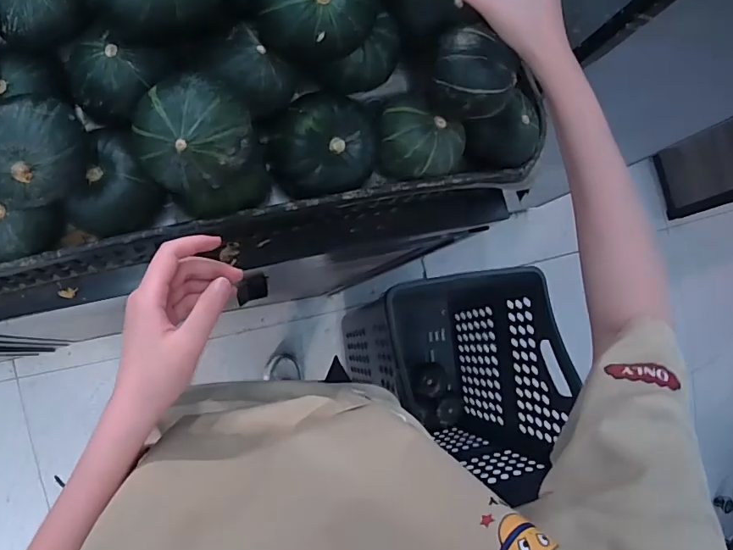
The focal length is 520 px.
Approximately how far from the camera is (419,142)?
0.48m

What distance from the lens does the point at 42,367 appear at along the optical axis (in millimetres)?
1221

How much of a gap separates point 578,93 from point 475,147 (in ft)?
0.64

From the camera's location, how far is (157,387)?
11.95 inches

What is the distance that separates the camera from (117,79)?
1.157 ft

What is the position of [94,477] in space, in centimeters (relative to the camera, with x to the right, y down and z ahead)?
(-18.0, 14.0, 30.0)

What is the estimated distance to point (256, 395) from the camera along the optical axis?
48.8cm

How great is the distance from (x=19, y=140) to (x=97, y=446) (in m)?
0.22

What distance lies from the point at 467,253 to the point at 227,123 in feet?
4.58

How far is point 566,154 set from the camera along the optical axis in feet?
1.17

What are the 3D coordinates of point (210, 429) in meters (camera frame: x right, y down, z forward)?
(-0.114, 0.117, 0.368)

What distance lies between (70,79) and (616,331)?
0.47 meters

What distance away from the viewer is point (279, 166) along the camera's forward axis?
451 mm

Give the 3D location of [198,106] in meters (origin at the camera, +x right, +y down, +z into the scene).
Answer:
(-0.115, -0.122, 0.343)

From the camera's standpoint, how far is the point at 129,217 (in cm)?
40.1

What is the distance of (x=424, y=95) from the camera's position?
482mm
